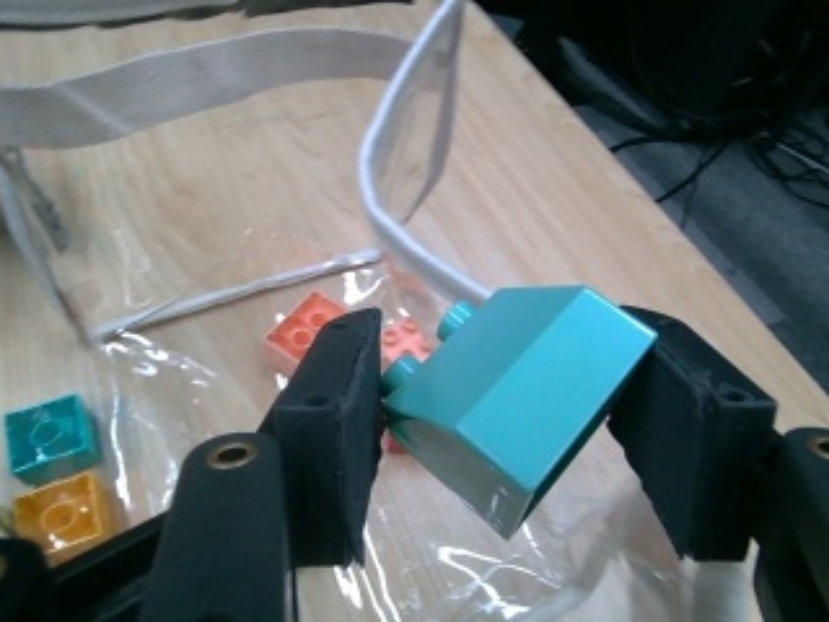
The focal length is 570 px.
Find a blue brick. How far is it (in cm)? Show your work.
Position in the image: (50, 428)
Edges: (40, 404), (61, 478)
Apparent span = sqrt((61 - 40)^2 + (478 - 404)^2) = 77 px
True span ≈ 3.8 cm
Depth = focal length * true span / apparent span = 570 * 3.8 / 77 = 28.1 cm
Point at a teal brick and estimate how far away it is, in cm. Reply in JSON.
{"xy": [493, 408], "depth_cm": 7.9}
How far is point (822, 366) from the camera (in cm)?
125.5
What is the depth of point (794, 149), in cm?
169.4
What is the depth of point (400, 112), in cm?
17.5
